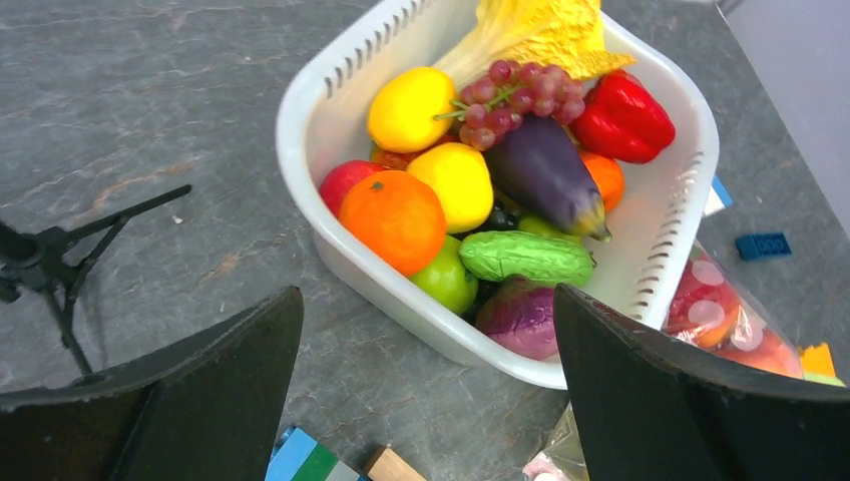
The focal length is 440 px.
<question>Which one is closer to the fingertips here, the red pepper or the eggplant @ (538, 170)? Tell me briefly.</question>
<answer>Go with the eggplant.</answer>
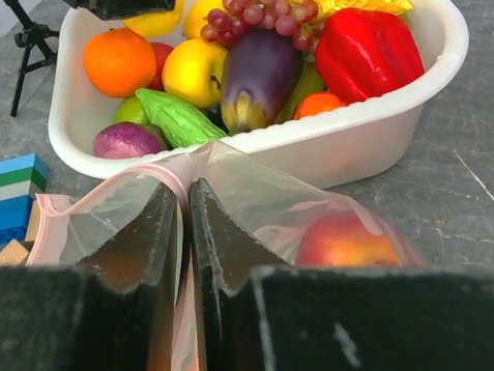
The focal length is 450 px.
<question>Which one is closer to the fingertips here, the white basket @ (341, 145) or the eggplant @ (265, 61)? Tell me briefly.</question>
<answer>Go with the white basket.</answer>
